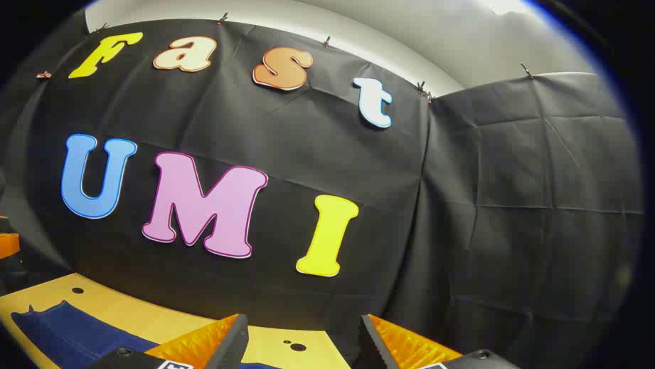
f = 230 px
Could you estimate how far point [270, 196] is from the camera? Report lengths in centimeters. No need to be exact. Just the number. 67
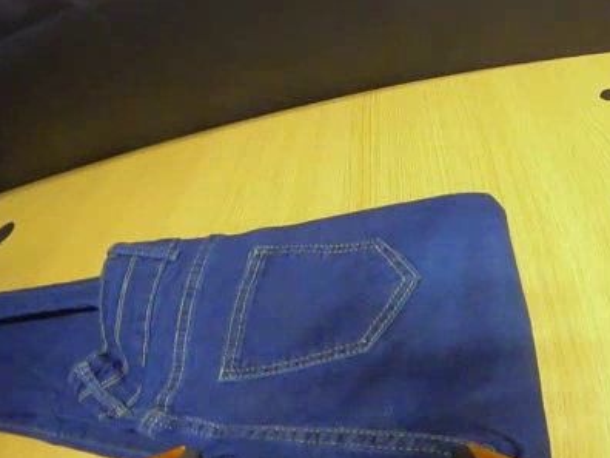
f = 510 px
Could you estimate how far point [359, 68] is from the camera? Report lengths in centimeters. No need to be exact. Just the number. 49
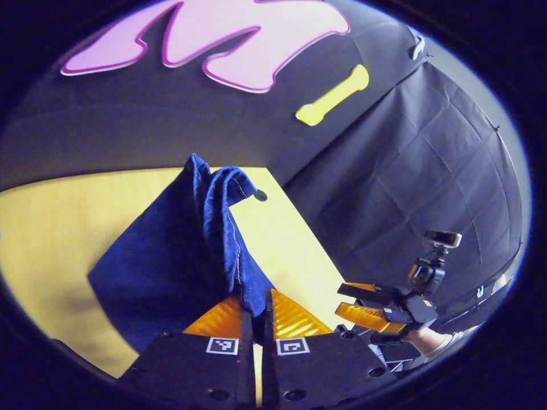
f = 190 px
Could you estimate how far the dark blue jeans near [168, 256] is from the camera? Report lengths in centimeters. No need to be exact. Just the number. 13
